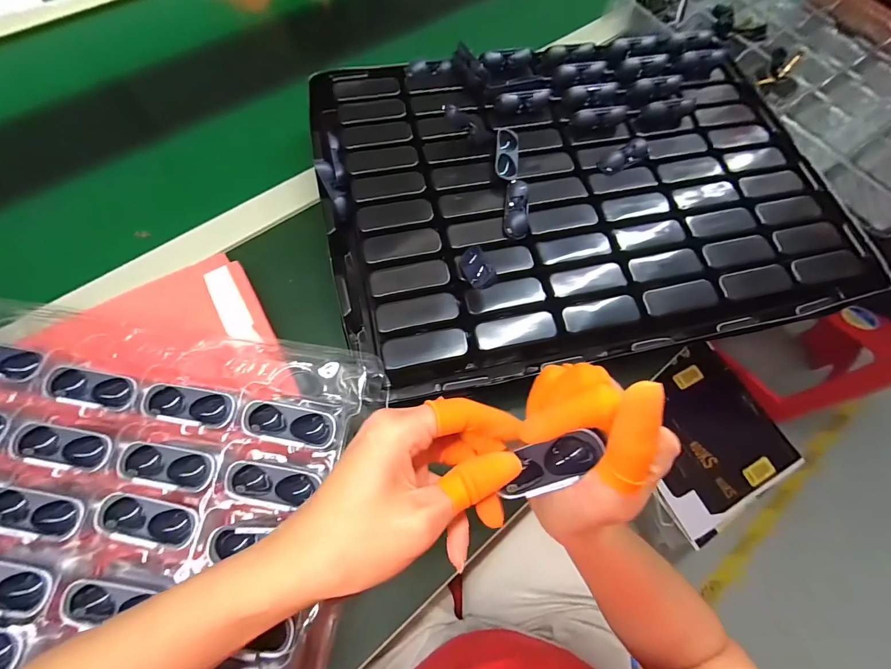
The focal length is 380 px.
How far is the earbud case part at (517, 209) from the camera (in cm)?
33.1
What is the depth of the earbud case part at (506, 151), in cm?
34.6
